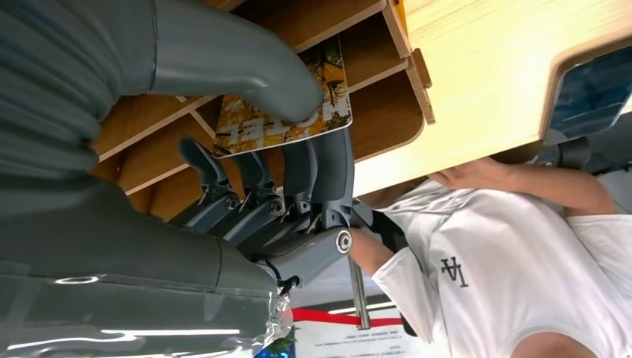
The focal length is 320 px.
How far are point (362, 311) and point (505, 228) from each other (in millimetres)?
1189

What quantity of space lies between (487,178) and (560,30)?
0.364 meters

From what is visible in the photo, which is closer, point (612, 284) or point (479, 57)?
point (479, 57)

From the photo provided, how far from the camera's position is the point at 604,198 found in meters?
0.654

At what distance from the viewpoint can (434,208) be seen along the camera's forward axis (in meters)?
0.732

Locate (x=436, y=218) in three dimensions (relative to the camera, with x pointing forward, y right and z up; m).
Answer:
(0.743, 0.281, -0.083)

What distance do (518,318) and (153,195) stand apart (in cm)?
72.4

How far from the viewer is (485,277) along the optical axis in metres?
0.683

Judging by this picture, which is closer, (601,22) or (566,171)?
(601,22)

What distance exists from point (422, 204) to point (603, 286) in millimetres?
363

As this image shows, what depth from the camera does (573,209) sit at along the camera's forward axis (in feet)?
2.237

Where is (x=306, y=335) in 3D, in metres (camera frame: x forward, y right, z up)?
(5.882, -0.158, -2.812)

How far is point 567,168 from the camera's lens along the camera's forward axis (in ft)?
2.156

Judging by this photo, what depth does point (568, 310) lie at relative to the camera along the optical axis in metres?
0.613

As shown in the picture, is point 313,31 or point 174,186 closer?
point 313,31

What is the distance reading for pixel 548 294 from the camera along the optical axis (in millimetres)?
630

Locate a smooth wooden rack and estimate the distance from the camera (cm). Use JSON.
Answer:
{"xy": [373, 105], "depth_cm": 14.9}

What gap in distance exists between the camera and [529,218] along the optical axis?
67.2 cm
